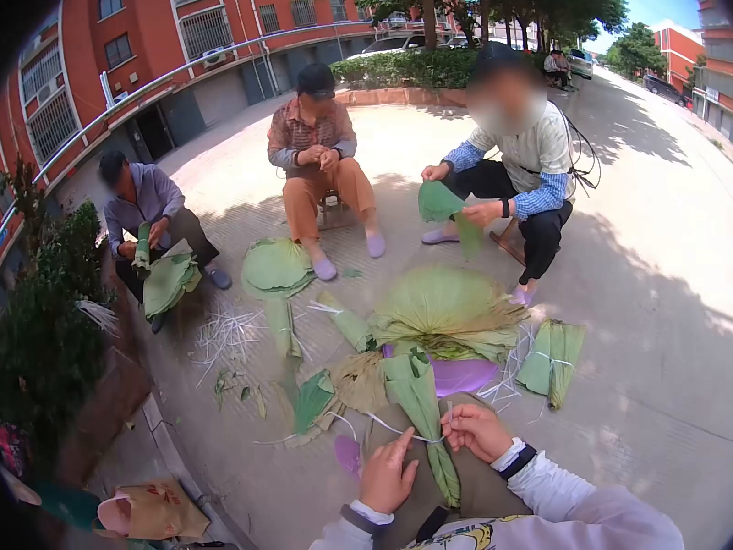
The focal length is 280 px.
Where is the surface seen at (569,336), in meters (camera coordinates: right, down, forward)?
(0.808, 0.244, 0.894)

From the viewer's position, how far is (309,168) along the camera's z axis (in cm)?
147.0

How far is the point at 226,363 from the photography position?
3.971 ft

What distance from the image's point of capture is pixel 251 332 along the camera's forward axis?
130.4cm

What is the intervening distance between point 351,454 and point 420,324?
523 mm

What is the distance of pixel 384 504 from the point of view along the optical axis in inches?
12.80

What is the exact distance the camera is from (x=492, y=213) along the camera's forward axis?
0.79 metres

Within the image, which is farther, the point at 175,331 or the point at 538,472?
the point at 175,331

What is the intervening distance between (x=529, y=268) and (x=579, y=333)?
37.4cm

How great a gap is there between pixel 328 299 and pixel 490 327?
0.75m

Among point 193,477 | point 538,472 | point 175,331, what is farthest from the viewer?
point 175,331

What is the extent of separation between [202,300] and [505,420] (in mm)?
1675

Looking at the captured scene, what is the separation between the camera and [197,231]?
1.48 meters

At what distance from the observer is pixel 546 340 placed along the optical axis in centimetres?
92.3

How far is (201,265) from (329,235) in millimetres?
870

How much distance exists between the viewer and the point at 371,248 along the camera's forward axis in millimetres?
1520

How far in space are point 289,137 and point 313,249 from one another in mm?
625

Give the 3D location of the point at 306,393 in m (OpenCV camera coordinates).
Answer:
(-0.235, 0.448, 0.993)

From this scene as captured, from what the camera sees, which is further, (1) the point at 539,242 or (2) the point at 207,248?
(2) the point at 207,248

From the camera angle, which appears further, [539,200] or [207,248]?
[207,248]

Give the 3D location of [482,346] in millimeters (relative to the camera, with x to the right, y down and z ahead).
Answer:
(351, 217, 783)

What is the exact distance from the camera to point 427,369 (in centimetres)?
46.0

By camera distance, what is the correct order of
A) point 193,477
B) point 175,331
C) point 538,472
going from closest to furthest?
1. point 538,472
2. point 193,477
3. point 175,331
